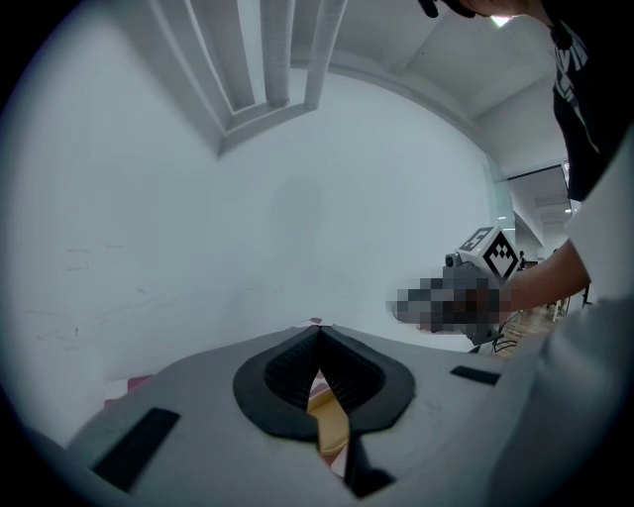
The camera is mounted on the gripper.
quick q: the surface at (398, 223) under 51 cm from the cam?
nope
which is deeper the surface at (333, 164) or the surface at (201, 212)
The surface at (333, 164) is the more distant one.
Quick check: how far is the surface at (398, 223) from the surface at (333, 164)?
Close to 52.4 cm.
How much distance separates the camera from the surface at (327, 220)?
About 78.0 cm from the camera.
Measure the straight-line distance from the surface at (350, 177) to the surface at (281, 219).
Approximately 45.3 cm.
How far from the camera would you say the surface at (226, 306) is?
Roughly 70.5 cm.
